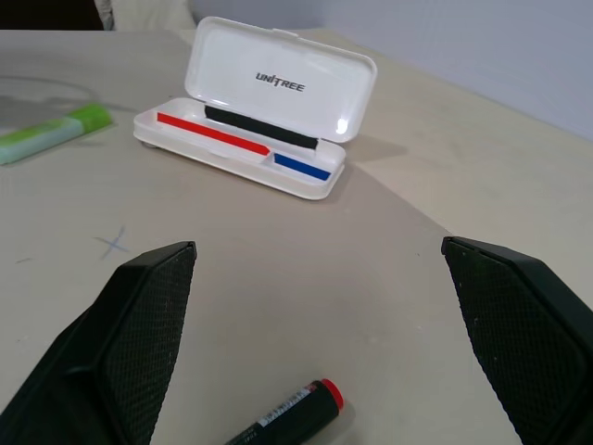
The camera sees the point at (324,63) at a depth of 367 mm.
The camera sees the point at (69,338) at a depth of 59 mm.
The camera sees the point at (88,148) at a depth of 348 mm.
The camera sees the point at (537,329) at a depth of 65 mm.
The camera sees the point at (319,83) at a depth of 371 mm.
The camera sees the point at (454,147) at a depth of 476 mm.
